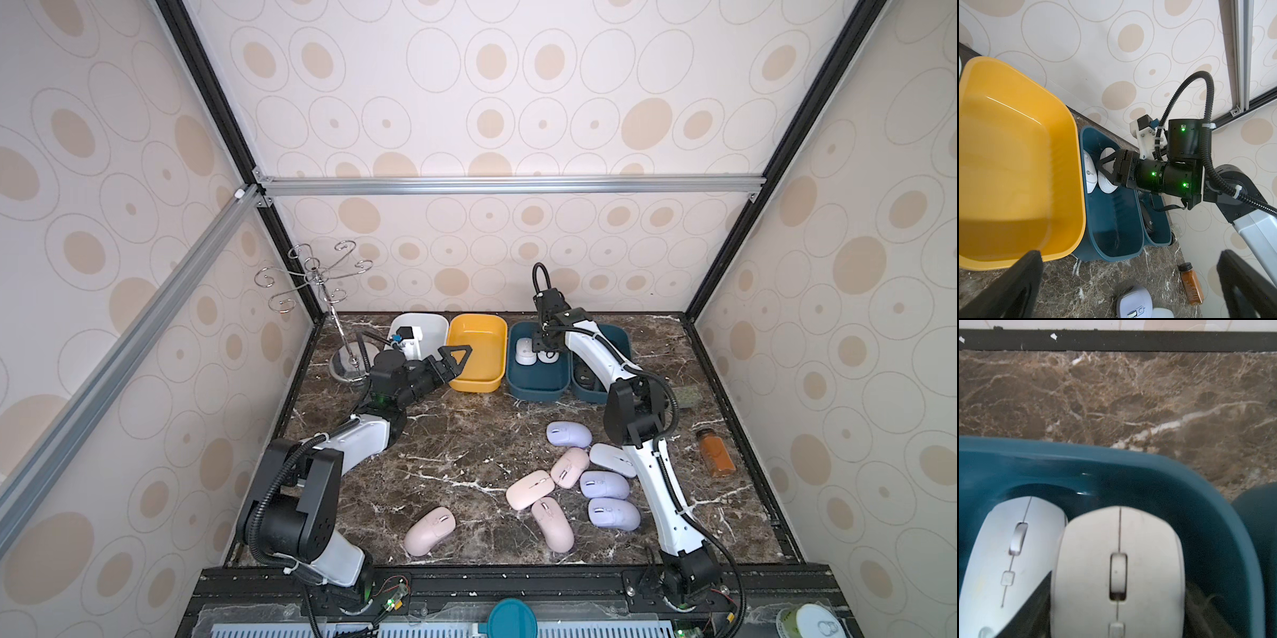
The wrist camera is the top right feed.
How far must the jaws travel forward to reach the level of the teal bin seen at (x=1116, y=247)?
0.195 metres.
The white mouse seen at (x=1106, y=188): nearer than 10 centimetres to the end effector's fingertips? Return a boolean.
False
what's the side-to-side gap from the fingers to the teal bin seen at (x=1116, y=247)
0.027 metres to the left.
